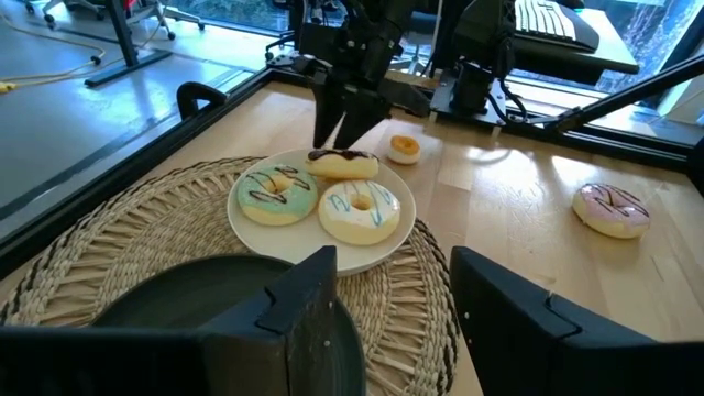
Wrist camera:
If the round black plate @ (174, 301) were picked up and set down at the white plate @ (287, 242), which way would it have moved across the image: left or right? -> right
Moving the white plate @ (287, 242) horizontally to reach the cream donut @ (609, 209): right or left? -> right
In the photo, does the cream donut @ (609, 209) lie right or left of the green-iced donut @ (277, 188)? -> right
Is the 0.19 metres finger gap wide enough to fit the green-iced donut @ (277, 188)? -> yes
